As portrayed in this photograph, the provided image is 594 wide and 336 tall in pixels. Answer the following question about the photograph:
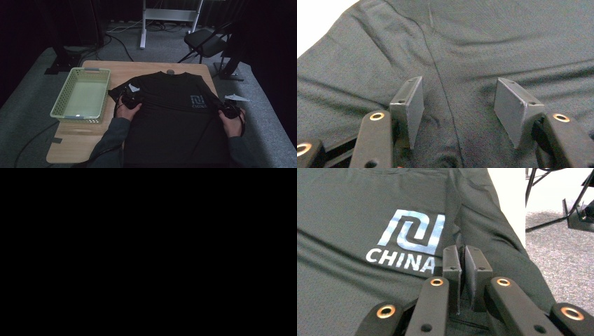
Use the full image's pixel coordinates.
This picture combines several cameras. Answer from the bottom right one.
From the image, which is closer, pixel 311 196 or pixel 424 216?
pixel 424 216

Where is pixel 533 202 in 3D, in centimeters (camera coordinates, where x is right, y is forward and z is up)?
(66.9, 113.8, 37.1)

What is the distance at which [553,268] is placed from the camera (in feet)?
2.78

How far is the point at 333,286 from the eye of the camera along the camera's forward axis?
14.2 cm

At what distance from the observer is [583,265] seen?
0.85 meters

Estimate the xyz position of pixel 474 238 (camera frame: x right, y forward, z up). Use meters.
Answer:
(0.032, 0.167, 0.014)

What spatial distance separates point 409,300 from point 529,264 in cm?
11.2

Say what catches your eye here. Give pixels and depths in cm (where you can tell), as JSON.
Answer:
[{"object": "black fabric", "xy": [462, 243]}, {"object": "word CHINA", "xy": [409, 241], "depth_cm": 16.7}]

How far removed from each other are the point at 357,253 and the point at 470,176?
7.25 inches

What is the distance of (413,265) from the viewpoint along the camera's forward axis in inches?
5.96

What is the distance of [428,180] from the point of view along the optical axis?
8.98 inches

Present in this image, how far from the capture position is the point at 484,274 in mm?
77

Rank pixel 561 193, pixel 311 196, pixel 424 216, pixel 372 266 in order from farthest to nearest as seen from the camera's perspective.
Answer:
pixel 561 193 → pixel 311 196 → pixel 424 216 → pixel 372 266

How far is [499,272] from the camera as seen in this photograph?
0.458ft

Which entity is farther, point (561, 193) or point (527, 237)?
point (561, 193)

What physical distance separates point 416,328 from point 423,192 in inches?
7.77

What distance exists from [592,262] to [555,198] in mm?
555

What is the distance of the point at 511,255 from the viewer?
0.14 meters
